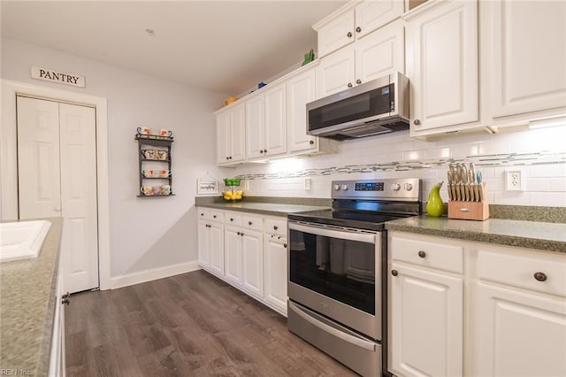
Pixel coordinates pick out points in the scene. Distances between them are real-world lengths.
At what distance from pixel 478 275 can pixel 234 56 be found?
111 inches

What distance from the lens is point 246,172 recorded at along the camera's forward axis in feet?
12.5

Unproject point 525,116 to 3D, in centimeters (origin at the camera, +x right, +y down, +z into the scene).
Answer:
(120, -36, 134)

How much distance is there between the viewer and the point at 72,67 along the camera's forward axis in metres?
2.82

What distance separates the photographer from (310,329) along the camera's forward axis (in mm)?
1897

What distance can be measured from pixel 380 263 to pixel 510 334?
59 centimetres

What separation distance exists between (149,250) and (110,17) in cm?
242

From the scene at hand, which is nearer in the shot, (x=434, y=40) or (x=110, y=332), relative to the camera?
(x=434, y=40)

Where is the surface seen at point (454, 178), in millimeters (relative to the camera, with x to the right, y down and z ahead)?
(1025, -61, 1625)

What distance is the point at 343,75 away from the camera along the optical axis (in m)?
2.09

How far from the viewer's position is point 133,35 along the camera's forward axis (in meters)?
2.49

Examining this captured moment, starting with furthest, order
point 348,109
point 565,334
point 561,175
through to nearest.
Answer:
point 348,109 → point 561,175 → point 565,334

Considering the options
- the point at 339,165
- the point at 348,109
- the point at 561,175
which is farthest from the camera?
the point at 339,165

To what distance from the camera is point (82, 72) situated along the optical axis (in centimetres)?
288

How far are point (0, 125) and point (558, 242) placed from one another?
12.9 feet

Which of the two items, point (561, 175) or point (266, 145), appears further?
point (266, 145)

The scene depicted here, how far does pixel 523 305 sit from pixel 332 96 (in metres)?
1.61

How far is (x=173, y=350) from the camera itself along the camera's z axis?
188 cm

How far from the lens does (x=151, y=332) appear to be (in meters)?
2.11

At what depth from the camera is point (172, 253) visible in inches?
137

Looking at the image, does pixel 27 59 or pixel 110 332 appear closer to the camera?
pixel 110 332

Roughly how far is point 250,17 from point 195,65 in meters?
1.11

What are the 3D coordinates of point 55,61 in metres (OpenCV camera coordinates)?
(-2.29, -1.28, 2.73)
